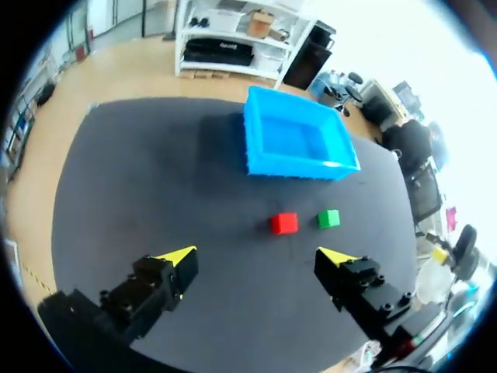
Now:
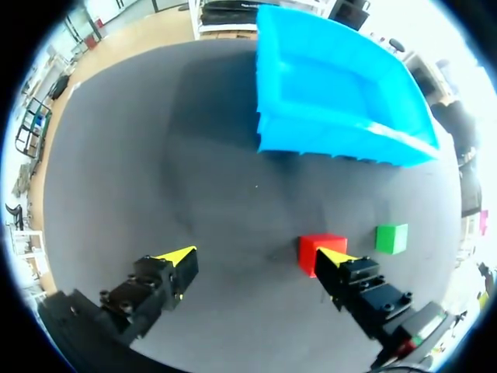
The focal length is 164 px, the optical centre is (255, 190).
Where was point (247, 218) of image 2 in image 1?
[244, 207]
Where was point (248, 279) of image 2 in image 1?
[247, 241]
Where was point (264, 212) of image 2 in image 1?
[252, 204]
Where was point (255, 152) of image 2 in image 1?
[242, 174]
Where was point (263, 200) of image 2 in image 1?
[252, 198]
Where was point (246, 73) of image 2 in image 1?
[239, 129]
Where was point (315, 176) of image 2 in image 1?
[277, 187]
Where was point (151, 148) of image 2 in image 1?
[187, 169]
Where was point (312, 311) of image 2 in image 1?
[286, 264]
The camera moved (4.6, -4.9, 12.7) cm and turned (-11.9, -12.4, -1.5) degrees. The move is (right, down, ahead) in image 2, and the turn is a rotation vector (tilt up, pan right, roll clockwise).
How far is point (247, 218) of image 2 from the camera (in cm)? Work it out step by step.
Same point in image 1: (244, 207)
Lens distortion: small
With the camera's turn undone = (244, 207) rotated by (11.9, 12.4, 1.5) degrees = (280, 173)
Parallax in y = 173 − 218 = -45 px
Pixels from centre = 173 − 190 = -17 px
Depth = (focal length × move down − pixels from centre × move ahead) / parallax = (164 × (-4.9) − (-17) × 12.7) / (-45) = (-803.6 − (-215.9)) / (-45) = -587.7 / (-45) = 13.1 cm
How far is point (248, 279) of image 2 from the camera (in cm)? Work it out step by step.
Same point in image 1: (247, 241)
Lens distortion: too large to triangulate
Depth ≈ 12.6 cm
